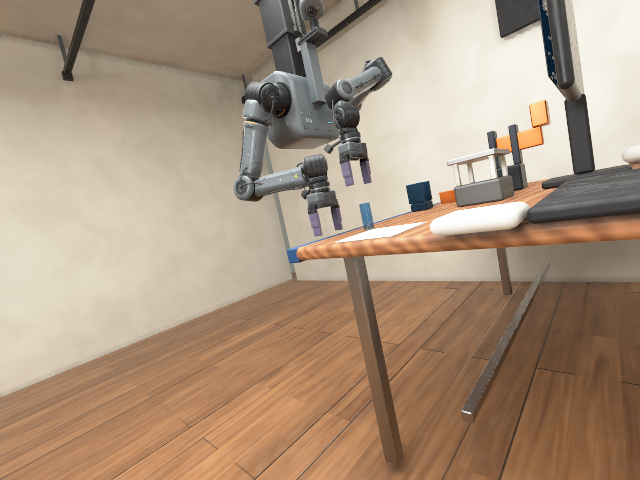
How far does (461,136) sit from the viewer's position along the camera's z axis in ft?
7.890

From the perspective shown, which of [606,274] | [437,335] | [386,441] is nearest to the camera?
[386,441]

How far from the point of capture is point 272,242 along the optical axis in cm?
410.8

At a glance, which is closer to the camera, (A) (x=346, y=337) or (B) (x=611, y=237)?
(B) (x=611, y=237)

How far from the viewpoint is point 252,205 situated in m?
3.932

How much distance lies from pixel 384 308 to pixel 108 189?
267.5 centimetres

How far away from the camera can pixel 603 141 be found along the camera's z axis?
188.0 centimetres

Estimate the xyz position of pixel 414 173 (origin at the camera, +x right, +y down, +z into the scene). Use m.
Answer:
(0.838, -0.590, 2.722)

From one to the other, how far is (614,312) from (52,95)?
166.97 inches

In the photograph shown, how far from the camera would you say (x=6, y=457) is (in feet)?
4.808

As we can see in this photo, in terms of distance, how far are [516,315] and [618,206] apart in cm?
98.6

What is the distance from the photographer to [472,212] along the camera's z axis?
55.8 cm

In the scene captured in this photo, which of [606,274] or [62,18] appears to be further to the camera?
[62,18]

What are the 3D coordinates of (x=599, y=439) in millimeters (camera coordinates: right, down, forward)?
(833, 595, 915)

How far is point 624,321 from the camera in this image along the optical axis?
4.941 feet

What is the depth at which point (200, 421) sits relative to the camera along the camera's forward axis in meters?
1.424

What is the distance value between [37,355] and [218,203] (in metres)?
2.058

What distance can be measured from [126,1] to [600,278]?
12.891 ft

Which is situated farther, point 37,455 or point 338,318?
point 338,318

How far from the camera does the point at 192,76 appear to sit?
350.4 centimetres

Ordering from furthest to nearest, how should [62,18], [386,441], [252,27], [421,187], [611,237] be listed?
1. [252,27]
2. [62,18]
3. [421,187]
4. [386,441]
5. [611,237]

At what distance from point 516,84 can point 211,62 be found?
3009mm

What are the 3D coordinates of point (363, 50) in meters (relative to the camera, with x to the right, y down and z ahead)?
(0.397, -1.730, 2.802)
